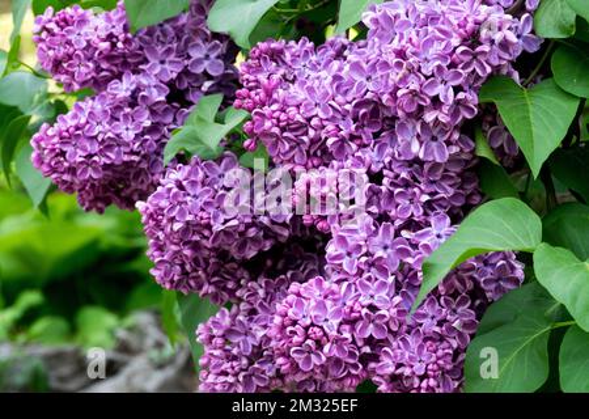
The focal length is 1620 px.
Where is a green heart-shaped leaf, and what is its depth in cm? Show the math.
Position in the image: (483, 238)
Edge pixels: (414, 303), (533, 211)
Span in the image = sqrt((533 - 414)**2 + (303 - 211)**2) = 150 px
Real span ~ 8.5 cm
Distance from the camera = focal length * real span / span in the image = 1620 * 8.5 / 150 = 91.8 cm
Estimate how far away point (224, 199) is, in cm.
101.4
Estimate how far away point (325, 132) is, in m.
0.976
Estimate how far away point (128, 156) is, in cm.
107.3
